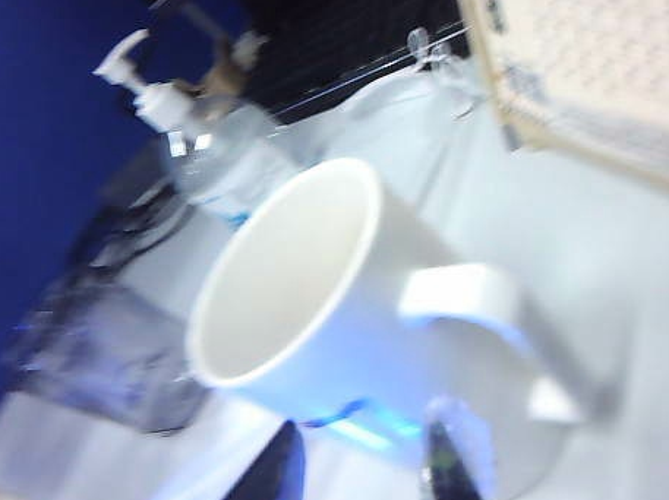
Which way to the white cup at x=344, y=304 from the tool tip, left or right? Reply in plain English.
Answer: To bring the tool in line with the white cup at x=344, y=304, nudge it left.
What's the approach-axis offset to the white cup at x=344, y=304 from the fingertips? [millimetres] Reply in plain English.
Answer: The white cup at x=344, y=304 lies ahead of the gripper tips, along the gripper axis, by 71 mm.
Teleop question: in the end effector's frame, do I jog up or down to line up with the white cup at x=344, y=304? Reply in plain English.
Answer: For pointing at the white cup at x=344, y=304, the required vertical shift in the gripper frame is down.
